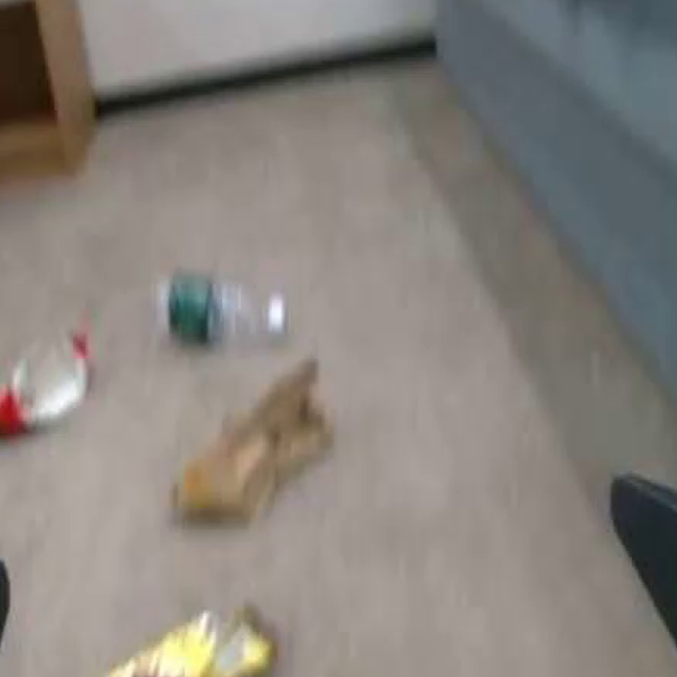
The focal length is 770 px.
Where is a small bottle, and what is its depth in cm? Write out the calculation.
Pixel: (205, 309)
Edges: (160, 308), (284, 308)
Span in pixels = 284 - 160 = 124 px
Actual span: about 15.3 cm
Depth = focal length * actual span / span in pixels = 770 * 15.3 / 124 = 95.0 cm
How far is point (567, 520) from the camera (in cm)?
66.3
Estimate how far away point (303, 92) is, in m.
1.72
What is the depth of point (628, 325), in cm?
83.3
